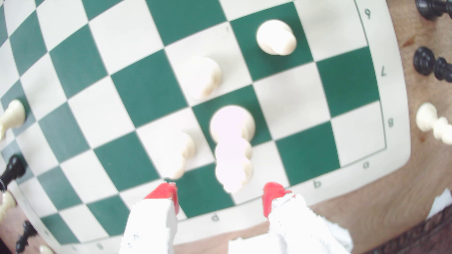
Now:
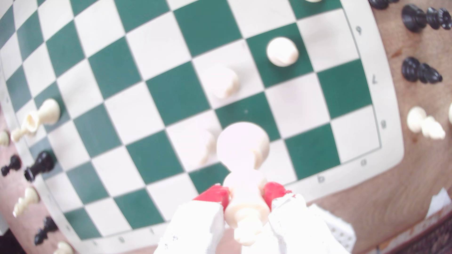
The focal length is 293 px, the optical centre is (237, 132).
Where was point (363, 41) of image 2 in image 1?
[372, 26]
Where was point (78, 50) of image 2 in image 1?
[40, 44]
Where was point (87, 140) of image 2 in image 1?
[54, 143]
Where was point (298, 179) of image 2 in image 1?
[290, 185]
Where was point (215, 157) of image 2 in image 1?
[194, 161]
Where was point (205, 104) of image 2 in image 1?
[182, 101]
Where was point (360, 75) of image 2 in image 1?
[368, 65]
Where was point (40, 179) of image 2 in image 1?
[14, 184]
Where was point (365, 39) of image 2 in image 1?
[374, 24]
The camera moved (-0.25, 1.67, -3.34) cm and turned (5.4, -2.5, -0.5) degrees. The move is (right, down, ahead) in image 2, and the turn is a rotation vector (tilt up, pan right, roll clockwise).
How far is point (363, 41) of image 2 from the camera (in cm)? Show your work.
Match in image 1: (372, 26)
Lens distortion: too large to triangulate
Depth by eye: about 18.1 cm
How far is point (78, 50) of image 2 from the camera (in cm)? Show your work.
Match in image 1: (40, 44)
Lens distortion: too large to triangulate
Depth by eye: about 18.1 cm
